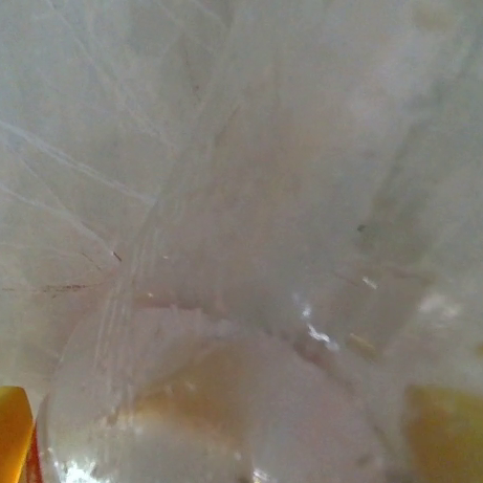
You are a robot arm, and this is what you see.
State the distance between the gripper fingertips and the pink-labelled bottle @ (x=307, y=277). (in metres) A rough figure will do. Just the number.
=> 0.04
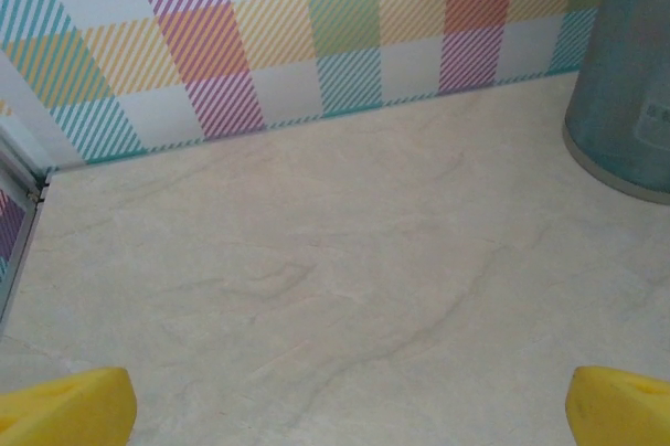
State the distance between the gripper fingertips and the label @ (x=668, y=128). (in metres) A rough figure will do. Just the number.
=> 0.44
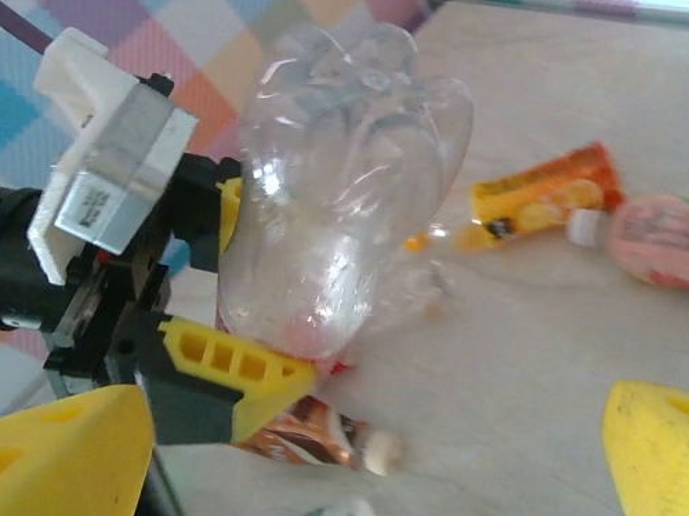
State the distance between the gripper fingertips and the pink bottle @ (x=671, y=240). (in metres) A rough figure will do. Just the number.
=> 0.36
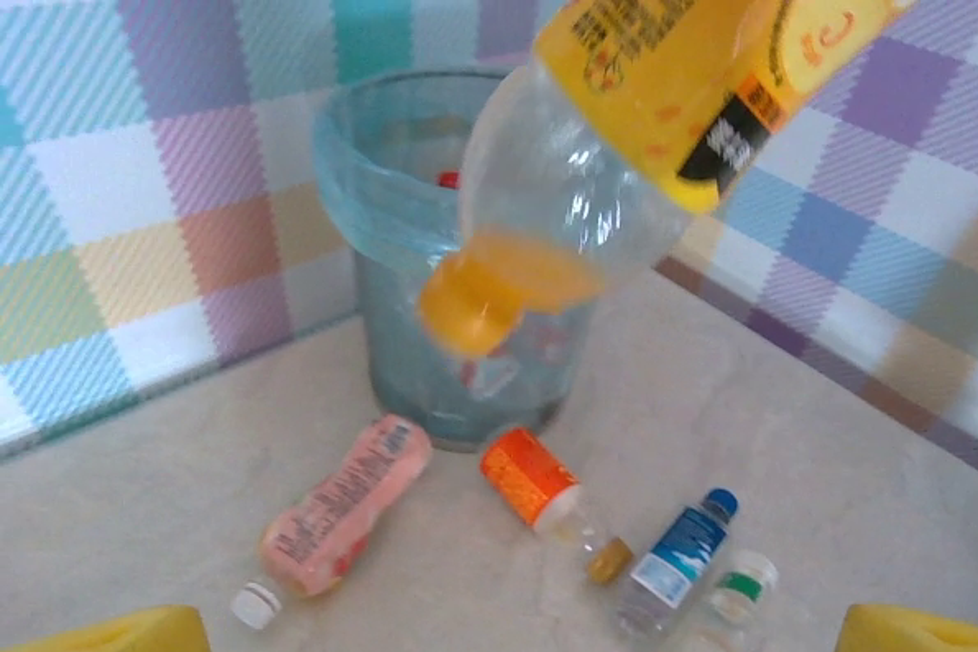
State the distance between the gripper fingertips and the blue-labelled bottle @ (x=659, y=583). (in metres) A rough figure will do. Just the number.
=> 0.43
